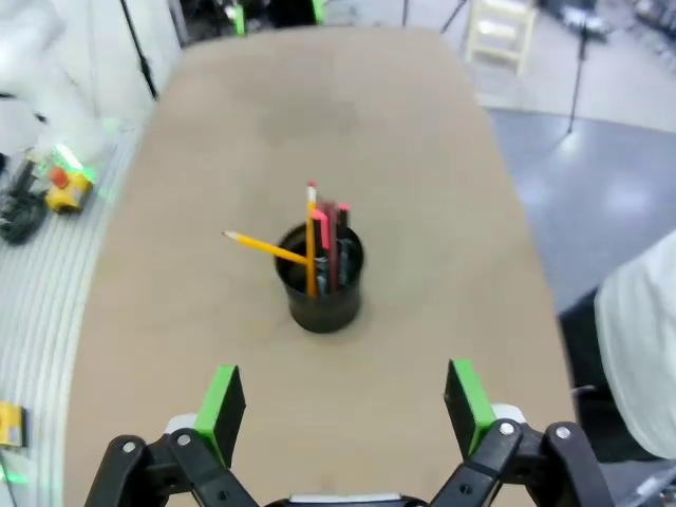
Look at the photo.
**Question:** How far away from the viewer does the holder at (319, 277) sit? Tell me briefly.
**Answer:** It's 37.2 cm away.

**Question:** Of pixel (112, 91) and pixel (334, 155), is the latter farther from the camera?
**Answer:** no

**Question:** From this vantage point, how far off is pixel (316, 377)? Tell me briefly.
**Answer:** I'd estimate 38.8 cm.

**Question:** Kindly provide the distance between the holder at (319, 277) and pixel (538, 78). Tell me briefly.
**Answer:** Roughly 276.2 cm.

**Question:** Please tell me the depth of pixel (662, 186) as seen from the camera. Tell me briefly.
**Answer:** 179.0 cm from the camera.

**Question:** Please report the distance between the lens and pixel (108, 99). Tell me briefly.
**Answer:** The camera is 160.6 cm from pixel (108, 99).

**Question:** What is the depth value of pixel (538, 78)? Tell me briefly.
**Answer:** The depth is 229.3 cm.

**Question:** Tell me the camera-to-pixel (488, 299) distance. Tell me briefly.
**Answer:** Around 42.6 cm.

